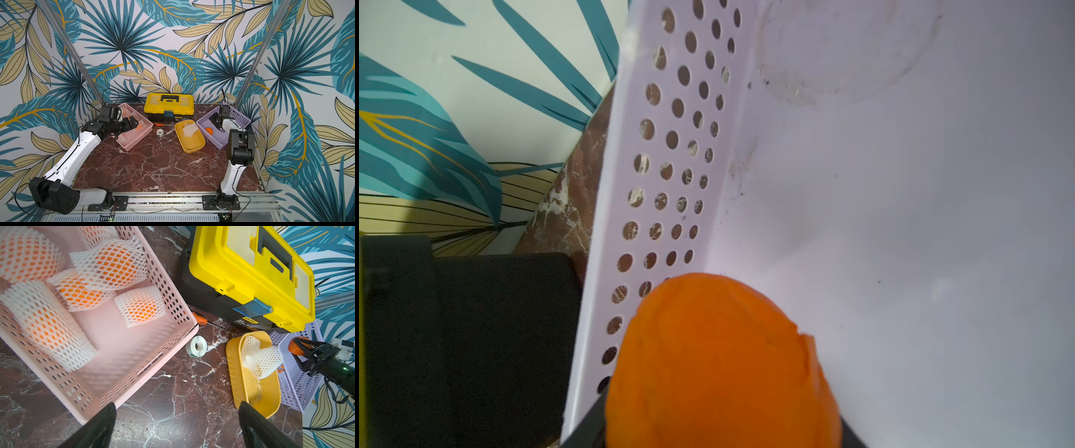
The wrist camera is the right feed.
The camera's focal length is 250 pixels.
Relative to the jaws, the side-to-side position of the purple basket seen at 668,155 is 2.2cm left.
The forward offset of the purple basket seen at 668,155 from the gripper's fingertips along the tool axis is 6.5cm.
